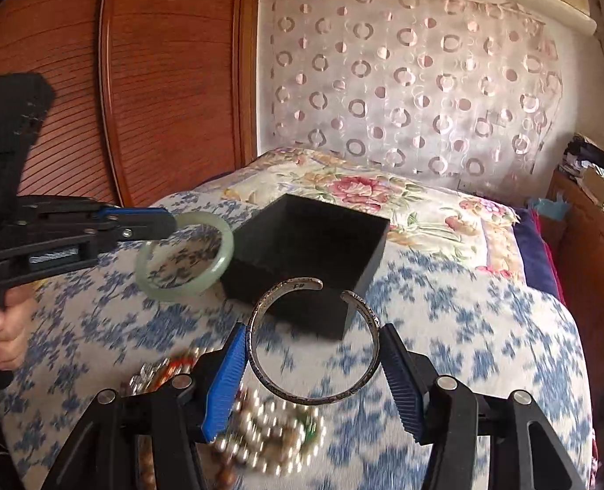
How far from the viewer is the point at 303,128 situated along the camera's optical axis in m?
2.115

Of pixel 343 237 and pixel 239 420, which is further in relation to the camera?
pixel 343 237

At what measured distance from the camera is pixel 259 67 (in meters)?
1.946

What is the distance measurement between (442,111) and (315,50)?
1.054 metres

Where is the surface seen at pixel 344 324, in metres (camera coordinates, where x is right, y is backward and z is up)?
(0.032, -0.198, -0.060)

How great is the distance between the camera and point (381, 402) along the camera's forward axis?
0.168 metres

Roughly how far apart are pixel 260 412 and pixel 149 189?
1.007 metres

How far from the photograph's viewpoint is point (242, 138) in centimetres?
136.0

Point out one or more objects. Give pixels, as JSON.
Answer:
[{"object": "open silver cuff bracelet", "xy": [316, 399]}]

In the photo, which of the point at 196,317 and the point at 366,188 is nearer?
the point at 196,317

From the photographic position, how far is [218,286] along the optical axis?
0.885 feet

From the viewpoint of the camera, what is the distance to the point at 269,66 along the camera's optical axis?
75.19 inches

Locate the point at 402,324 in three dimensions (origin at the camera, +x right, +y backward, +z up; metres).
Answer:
(0.091, -0.228, -0.072)

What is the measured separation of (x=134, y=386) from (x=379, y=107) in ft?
6.841

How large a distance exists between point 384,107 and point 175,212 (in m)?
1.839

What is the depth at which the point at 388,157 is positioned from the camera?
1947 millimetres

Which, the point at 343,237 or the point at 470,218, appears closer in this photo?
the point at 343,237

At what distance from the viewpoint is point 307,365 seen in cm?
19.8
